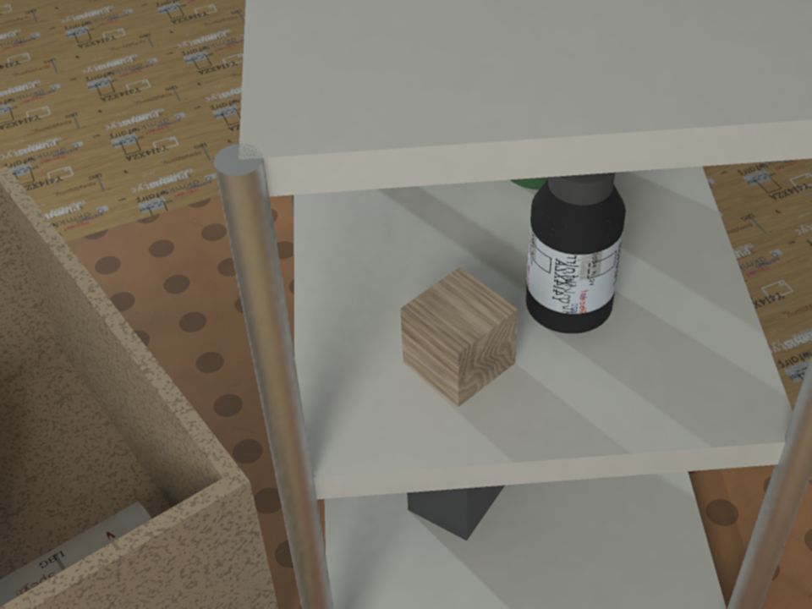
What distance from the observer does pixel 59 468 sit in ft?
2.594

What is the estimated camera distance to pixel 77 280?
0.675 metres

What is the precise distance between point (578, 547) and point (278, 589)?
185 mm

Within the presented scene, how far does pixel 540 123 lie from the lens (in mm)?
406

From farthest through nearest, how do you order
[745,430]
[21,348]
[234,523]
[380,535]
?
[21,348] → [380,535] → [234,523] → [745,430]

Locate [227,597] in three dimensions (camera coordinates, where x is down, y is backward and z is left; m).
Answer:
(0.156, -0.628, 0.095)

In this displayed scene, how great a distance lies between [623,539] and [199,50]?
1912mm

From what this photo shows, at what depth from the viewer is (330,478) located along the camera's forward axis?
21.11 inches

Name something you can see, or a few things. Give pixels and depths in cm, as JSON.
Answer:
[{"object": "block", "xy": [458, 336], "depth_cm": 53.9}]

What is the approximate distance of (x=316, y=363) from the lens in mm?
581

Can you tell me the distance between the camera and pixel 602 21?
447 millimetres

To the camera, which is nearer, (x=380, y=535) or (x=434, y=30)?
(x=434, y=30)

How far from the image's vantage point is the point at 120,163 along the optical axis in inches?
86.10

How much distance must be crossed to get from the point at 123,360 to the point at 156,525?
132mm

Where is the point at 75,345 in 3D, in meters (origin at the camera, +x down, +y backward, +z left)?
(0.027, -0.789, 0.220)

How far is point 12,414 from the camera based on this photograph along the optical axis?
2.702ft

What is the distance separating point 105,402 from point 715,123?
0.515 meters

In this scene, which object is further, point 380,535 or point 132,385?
point 380,535
